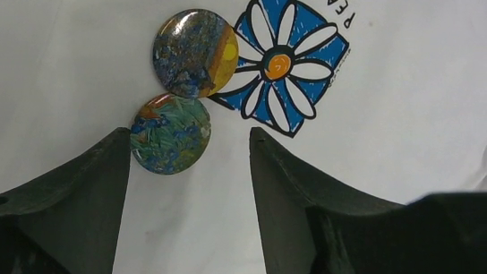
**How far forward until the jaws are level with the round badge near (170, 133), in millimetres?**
17 millimetres

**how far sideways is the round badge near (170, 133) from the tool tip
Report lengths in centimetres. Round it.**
1 centimetre to the left

